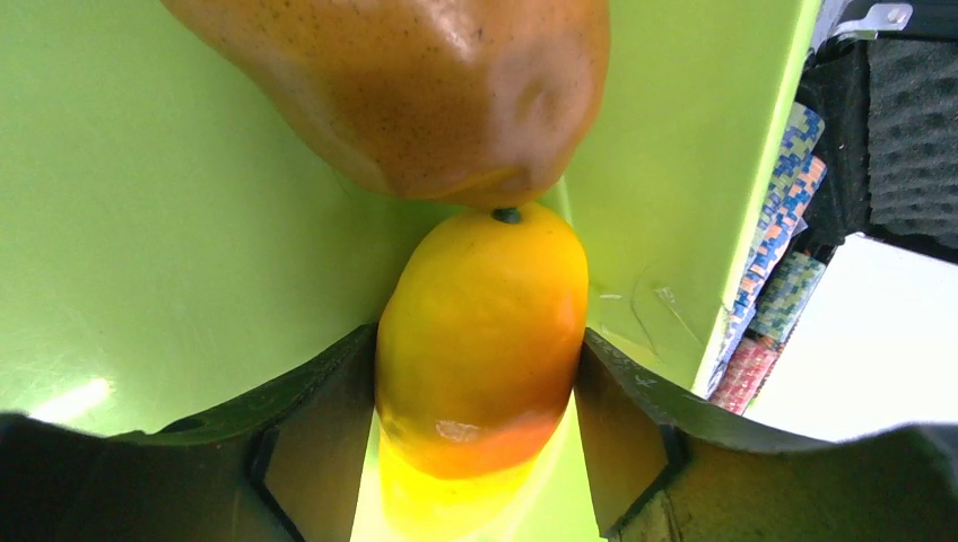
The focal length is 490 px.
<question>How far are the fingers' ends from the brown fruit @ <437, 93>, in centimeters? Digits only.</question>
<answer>8.5</answer>
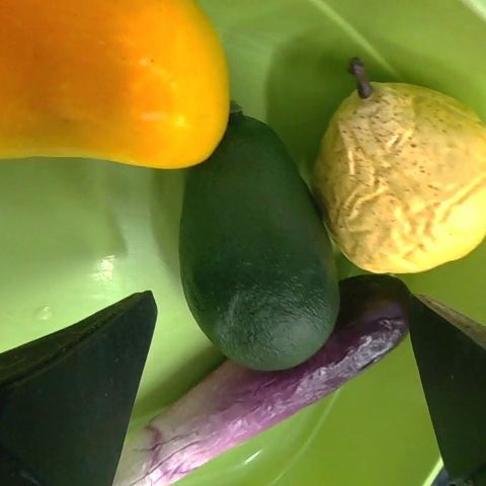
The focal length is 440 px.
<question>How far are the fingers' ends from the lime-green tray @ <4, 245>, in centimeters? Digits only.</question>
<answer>9.3</answer>
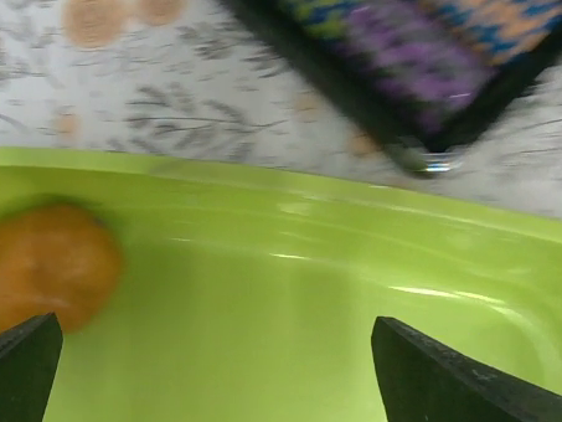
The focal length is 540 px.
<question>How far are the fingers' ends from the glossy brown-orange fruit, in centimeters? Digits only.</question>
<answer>12.9</answer>
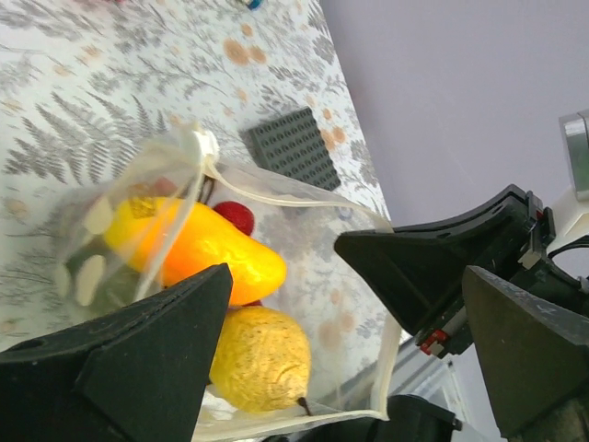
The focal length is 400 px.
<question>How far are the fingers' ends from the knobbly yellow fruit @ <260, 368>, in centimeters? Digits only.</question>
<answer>13.3</answer>
